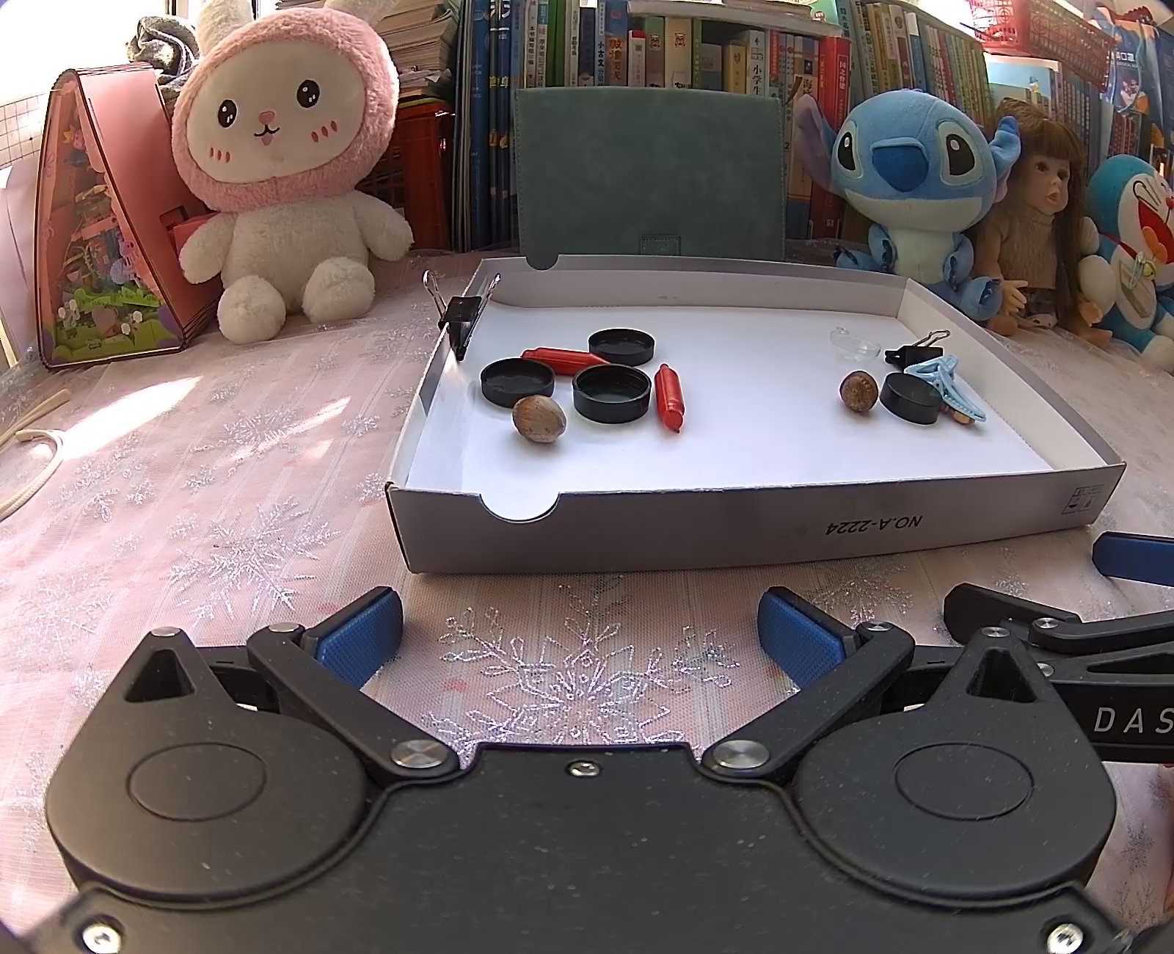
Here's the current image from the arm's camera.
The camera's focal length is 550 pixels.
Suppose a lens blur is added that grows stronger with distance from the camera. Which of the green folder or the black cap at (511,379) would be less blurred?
The black cap
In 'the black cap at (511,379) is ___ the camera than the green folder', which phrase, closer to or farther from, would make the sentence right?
Closer to
